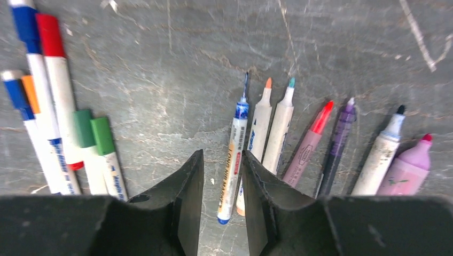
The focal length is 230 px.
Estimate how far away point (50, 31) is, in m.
0.173
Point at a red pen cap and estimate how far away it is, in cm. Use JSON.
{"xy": [321, 120], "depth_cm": 17.2}
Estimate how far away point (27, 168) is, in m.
0.207
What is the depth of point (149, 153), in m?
0.196
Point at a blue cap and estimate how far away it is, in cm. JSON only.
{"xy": [24, 13], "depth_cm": 16.8}
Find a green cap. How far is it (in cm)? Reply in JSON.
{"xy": [99, 122], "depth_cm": 18.5}
